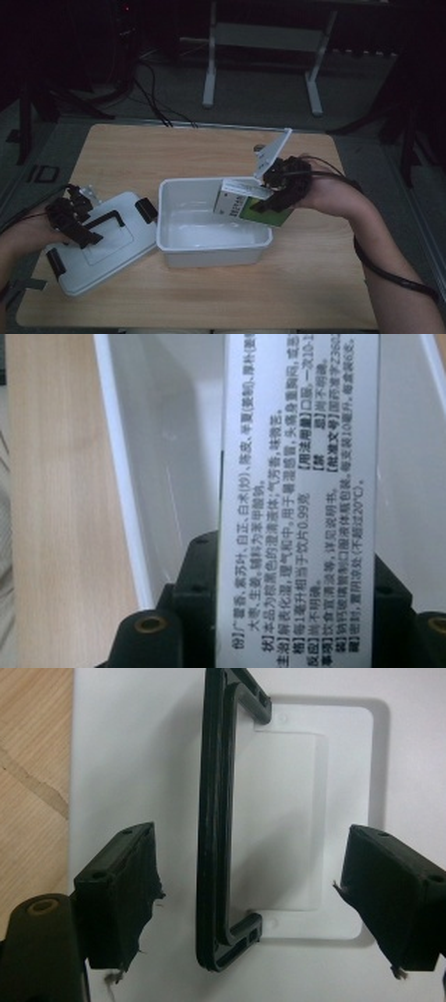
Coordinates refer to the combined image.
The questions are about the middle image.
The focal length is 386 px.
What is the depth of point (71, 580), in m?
0.309
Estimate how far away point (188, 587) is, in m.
0.082
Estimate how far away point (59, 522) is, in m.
0.316
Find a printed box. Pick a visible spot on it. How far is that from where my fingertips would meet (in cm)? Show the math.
Where the fingertips would meet: at (267, 568), depth ≈ 11.2 cm
Printed box: at (296, 467), depth ≈ 7.2 cm
Ahead = object depth - fingertip depth = 7.2 - 11.2 = -4.0 cm
Right of the fingertips ≈ 0.2 cm
Down from the fingertips ≈ -2.1 cm
Distance = √(ahead² + right² + down²) = √((-4.0)² + 0.2² + (-2.1)²) = 4.5 cm
